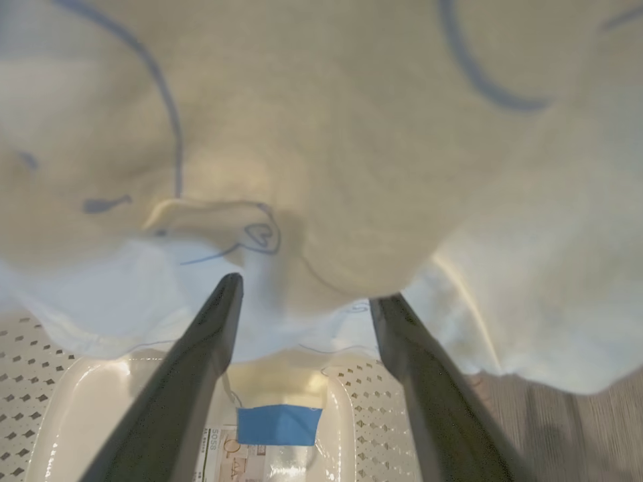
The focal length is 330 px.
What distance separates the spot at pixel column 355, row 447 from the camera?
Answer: About 0.224 m from the camera.
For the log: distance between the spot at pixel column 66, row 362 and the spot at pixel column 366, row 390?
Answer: Roughly 0.211 m.
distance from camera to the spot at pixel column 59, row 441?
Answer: Depth: 0.220 m.
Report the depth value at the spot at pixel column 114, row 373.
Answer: That's 0.230 m.
